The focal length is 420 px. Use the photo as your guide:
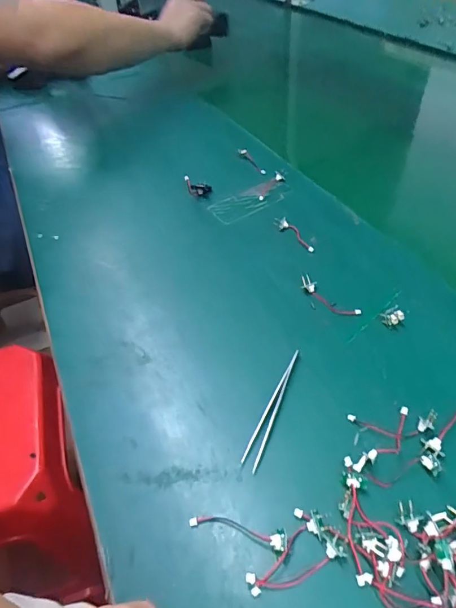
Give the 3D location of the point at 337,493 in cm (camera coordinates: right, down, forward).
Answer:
(6.9, 12.0, 26.5)

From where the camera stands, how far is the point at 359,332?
0.365 metres

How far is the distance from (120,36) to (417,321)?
2.948ft

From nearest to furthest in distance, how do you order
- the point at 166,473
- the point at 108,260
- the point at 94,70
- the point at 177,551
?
the point at 177,551
the point at 166,473
the point at 108,260
the point at 94,70

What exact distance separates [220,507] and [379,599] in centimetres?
10.1

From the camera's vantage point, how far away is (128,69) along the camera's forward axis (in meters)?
0.826

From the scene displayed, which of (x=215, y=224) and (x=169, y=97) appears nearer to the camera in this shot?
(x=215, y=224)

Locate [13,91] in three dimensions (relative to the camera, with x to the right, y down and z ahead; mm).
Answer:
(-494, -490, 964)

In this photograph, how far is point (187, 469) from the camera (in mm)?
289

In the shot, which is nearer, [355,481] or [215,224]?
[355,481]

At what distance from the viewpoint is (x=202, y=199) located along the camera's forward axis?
53.9cm

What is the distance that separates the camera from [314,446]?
29.2 centimetres

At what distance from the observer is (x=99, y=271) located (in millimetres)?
461

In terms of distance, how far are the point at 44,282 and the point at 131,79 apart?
0.602 metres

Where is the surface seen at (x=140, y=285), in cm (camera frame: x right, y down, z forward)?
(-9.0, -2.0, 43.3)

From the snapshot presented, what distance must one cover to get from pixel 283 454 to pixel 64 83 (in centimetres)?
91.1

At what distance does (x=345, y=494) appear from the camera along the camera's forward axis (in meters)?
0.263

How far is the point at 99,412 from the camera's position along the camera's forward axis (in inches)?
12.74

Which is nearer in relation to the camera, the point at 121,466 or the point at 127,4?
the point at 121,466

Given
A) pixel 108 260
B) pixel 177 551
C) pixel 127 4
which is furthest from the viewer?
pixel 127 4

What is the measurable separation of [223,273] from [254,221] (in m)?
0.095

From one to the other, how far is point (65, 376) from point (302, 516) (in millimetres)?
218

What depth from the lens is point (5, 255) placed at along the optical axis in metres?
0.851
